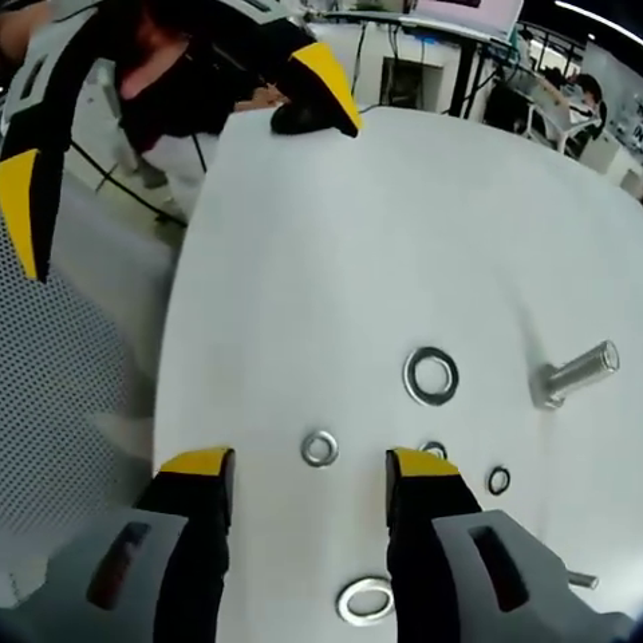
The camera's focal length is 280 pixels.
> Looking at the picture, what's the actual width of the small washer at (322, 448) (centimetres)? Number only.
1.9
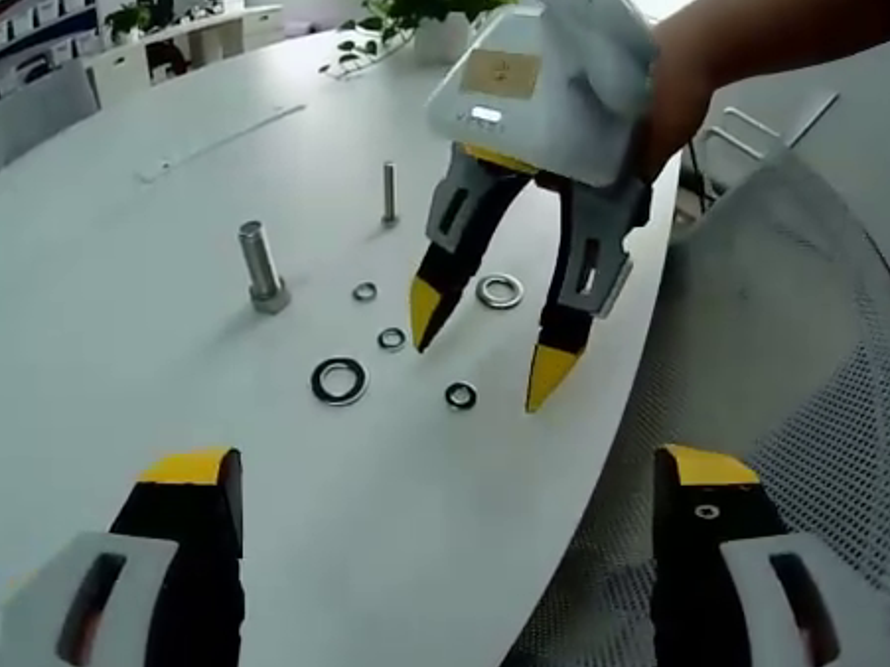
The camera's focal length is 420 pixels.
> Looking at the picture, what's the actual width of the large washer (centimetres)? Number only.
3.5
